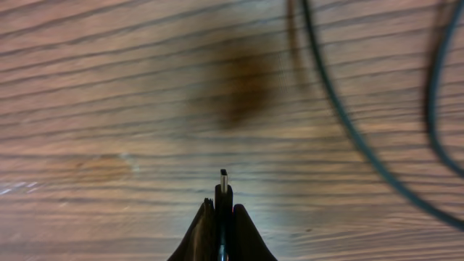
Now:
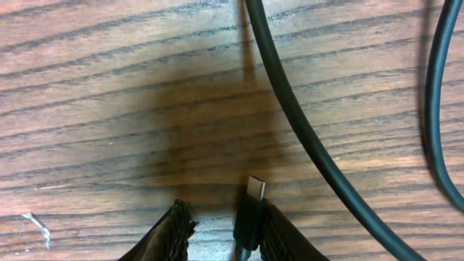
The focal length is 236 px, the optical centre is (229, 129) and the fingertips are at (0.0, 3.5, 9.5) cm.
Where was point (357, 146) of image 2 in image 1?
[372, 113]
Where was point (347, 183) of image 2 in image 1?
[361, 142]
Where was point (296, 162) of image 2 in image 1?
[325, 124]
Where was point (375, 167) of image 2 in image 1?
[383, 129]
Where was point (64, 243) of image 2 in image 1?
[148, 176]
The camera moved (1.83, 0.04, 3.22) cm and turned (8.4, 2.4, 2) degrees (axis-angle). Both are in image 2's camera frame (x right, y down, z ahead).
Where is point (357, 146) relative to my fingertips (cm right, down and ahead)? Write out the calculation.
Same point in image 1: (372, 113)
Lens distortion: small
Corrected for the turn = (372, 113) rotated by (-8.4, -2.4, -2) degrees = (359, 143)
Disparity in y = 143 - 146 = -3 px, too small to triangulate
Estimated depth ≈ 9.4 cm
Right of the camera = (x - centre x) · depth / focal length = (357 - 229) · 9.4 / 236 = 5.1 cm
Down from the camera = (y - centre y) · depth / focal length = (146 - 129) · 9.4 / 236 = 0.7 cm
From the fingertips = (right, down, depth) - fingertips = (5.1, 0.7, 9.4) - (0.0, 3.5, 9.5) = (5.1, -2.8, -0.1) cm
Between the fingers? no
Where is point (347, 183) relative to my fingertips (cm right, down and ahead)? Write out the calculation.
Same point in image 1: (361, 142)
Lens distortion: small, but the point shifts too little to triangulate reliably
Estimated depth ≈ 9.3 cm
Right of the camera = (x - centre x) · depth / focal length = (347 - 229) · 9.3 / 236 = 4.7 cm
Down from the camera = (y - centre y) · depth / focal length = (183 - 129) · 9.3 / 236 = 2.1 cm
From the fingertips = (right, down, depth) - fingertips = (4.7, 2.1, 9.3) - (0.0, 3.5, 9.5) = (4.7, -1.4, -0.2) cm
Between the fingers? maybe
